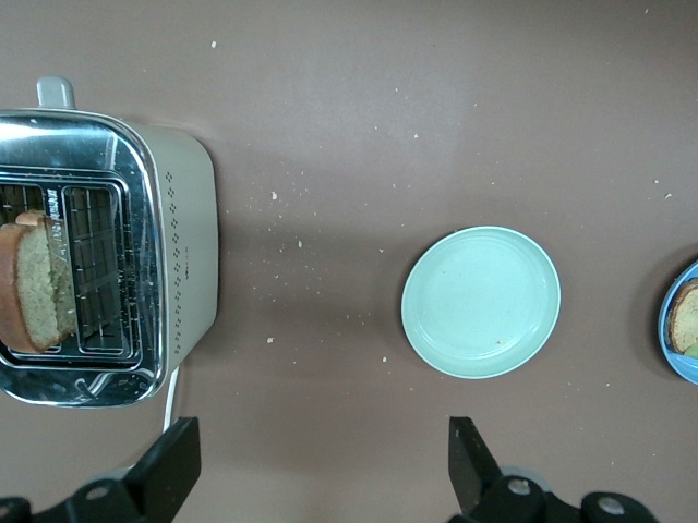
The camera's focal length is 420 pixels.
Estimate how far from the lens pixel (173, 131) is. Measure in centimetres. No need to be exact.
approximately 45 centimetres
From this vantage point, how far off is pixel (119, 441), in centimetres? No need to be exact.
approximately 58 centimetres
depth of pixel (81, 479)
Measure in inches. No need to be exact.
approximately 23 inches
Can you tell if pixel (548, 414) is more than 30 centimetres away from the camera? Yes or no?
yes
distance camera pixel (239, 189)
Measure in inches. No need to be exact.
approximately 20 inches
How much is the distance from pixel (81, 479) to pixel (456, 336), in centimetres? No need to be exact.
approximately 56 centimetres
